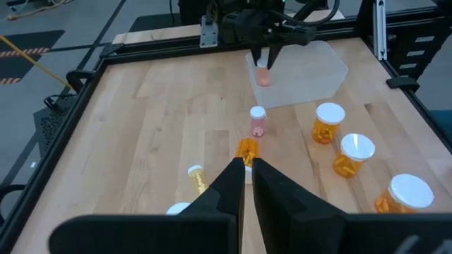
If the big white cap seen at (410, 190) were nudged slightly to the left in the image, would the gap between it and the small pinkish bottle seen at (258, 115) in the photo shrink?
yes
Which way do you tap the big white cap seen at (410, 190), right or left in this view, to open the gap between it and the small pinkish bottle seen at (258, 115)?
right
